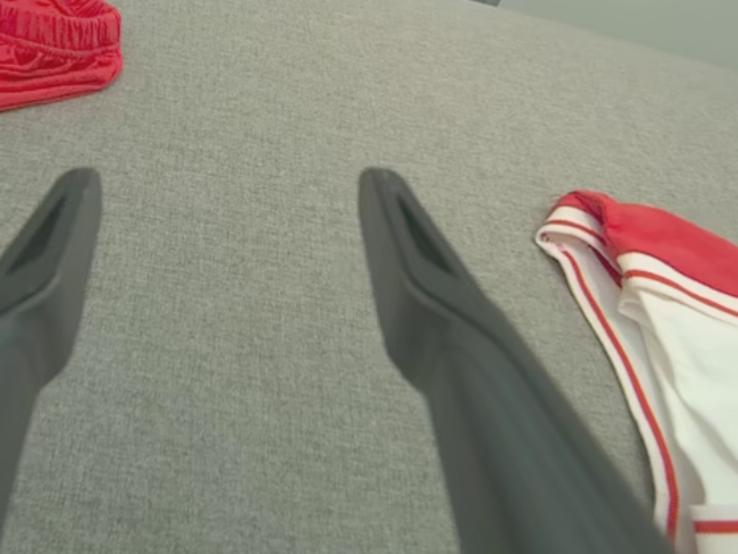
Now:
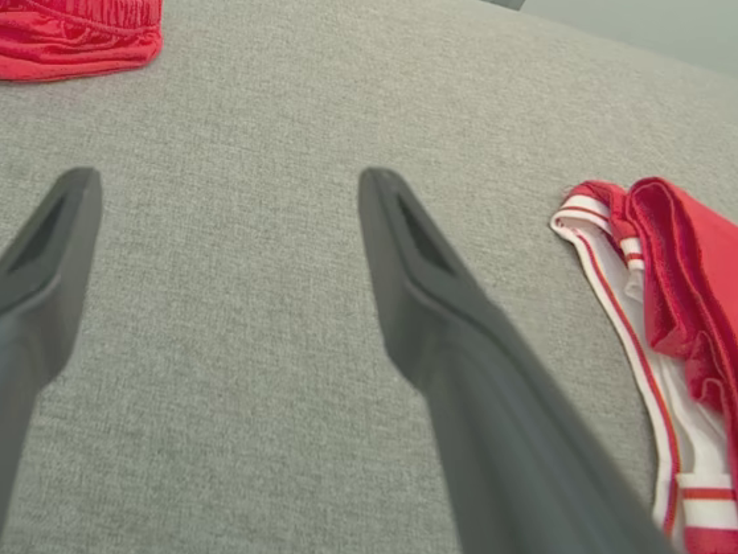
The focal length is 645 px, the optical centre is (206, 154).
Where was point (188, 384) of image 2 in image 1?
[150, 442]
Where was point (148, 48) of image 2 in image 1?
[107, 69]
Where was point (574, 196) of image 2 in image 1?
[559, 208]
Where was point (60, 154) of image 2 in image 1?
[11, 191]
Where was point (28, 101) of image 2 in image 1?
out of view
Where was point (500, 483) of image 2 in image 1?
on the gripper
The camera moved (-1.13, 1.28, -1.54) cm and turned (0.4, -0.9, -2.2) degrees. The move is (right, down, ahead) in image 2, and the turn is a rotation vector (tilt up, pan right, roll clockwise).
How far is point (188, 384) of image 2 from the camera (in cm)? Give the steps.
Same point in image 1: (150, 442)
Lens distortion: small
With the camera's turn undone = (150, 442) rotated by (-0.4, 0.9, 2.2) degrees = (149, 445)
Disparity in y = 445 - 384 = 61 px
Pixels from centre = 445 - 154 = 291 px
Depth = (focal length · move down - pixels from centre · move ahead) / disparity = (645 · 1.28 - 291 · (-1.54)) / 61 = (825.6 - (-448.14)) / 61 = 1273.74 / 61 = 20.9 cm
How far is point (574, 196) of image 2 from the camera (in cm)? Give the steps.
Same point in image 1: (559, 208)
Lens distortion: small
With the camera's turn undone = (559, 208) rotated by (-0.4, 0.9, 2.2) degrees = (570, 227)
Disparity in y = 227 - 196 = 31 px
Pixels from centre = 227 - 154 = 73 px
Depth = (focal length · move down - pixels from centre · move ahead) / disparity = (645 · 1.28 - 73 · (-1.54)) / 31 = (825.6 - (-112.42)) / 31 = 938.02 / 31 = 30.3 cm
